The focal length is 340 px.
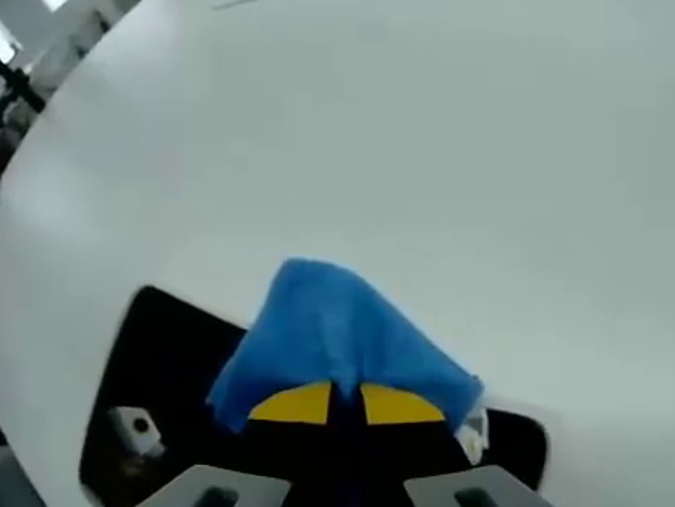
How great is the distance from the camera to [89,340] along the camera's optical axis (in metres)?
0.188

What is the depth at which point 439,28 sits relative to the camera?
22.0 cm

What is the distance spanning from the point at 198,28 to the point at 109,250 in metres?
0.319

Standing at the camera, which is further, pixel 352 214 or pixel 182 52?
pixel 182 52

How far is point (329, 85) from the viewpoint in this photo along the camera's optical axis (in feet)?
0.721

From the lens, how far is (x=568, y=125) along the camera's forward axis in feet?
0.521

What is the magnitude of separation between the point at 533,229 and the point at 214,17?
1.456 ft

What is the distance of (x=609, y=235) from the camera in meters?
0.130

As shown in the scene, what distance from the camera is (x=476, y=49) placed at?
20.1cm

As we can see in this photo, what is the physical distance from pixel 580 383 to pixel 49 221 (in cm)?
45.0

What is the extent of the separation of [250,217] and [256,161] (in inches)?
1.65

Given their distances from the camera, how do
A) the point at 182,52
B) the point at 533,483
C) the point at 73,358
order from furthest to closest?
the point at 182,52 → the point at 73,358 → the point at 533,483

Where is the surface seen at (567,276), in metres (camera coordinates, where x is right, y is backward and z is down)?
(0.105, -0.131, 0.012)

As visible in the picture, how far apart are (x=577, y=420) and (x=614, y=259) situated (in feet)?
0.252

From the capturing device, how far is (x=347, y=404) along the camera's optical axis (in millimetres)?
105

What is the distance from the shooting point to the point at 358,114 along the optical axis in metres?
0.201

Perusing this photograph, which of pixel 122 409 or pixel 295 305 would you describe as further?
pixel 122 409

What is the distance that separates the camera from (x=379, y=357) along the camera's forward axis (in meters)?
0.113

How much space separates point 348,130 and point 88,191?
0.837ft

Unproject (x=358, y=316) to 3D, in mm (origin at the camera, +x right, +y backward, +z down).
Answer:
(8, -124, 23)

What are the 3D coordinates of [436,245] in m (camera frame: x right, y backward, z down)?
(0.046, -0.155, -0.003)

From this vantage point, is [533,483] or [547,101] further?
[547,101]

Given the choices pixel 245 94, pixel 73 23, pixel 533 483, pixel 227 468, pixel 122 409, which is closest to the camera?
pixel 227 468
